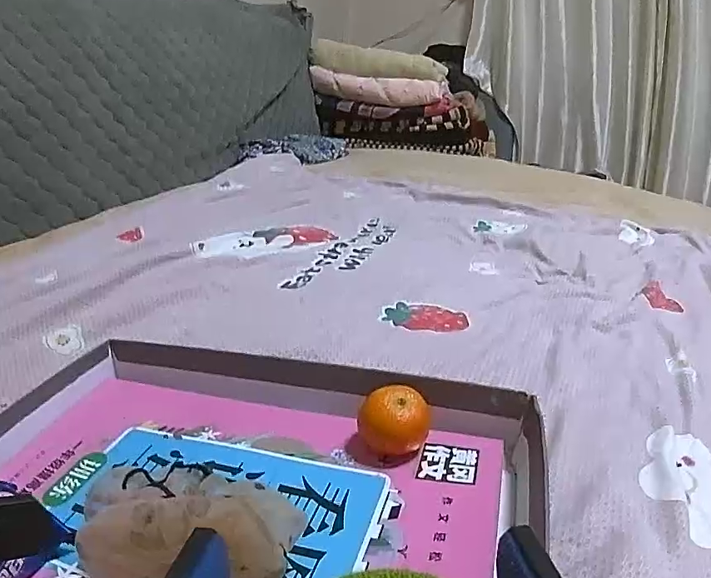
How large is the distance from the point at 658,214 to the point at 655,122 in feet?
5.556

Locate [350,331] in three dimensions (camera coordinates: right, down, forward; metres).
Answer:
(-0.005, 0.035, 0.427)

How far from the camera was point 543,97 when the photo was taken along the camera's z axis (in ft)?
7.971

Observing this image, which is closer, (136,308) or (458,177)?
(136,308)

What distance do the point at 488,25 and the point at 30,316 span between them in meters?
2.587

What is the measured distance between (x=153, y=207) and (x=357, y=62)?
128.7 cm

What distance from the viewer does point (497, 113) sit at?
7.748ft

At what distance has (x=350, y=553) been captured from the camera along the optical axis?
0.650 ft

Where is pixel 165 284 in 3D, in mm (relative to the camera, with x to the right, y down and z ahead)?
(-196, -11, 506)

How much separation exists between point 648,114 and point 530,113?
0.617m

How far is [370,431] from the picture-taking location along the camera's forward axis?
26.2cm

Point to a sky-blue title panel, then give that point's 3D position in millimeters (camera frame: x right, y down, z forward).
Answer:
[335, 503], at (-10, 102, 231)

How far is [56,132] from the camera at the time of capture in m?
0.848

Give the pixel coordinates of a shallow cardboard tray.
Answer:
[526,454]

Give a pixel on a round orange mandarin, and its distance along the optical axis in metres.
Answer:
[393, 421], 0.258 metres

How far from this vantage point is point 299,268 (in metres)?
0.556

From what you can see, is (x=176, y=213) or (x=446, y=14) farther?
(x=446, y=14)

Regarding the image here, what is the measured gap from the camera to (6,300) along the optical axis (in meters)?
0.490

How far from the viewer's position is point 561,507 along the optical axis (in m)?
0.229

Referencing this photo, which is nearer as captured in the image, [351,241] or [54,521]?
[54,521]
